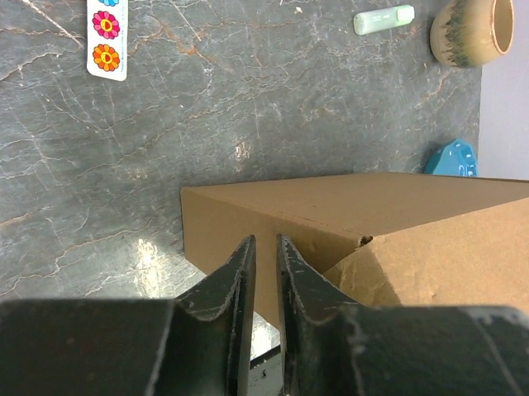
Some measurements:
1. which way to nudge the arm for the flower sticker strip located at 107,16, left or right
Left.
2. How far should you strafe to line up with the green highlighter?
Right by 13.4 cm.
3. Right or left: which way to slide the gripper toward the paper box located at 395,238?
Right.
4. How far should I advance the hand so its fingertips are level with the flower sticker strip located at 107,16?
15.3 cm.
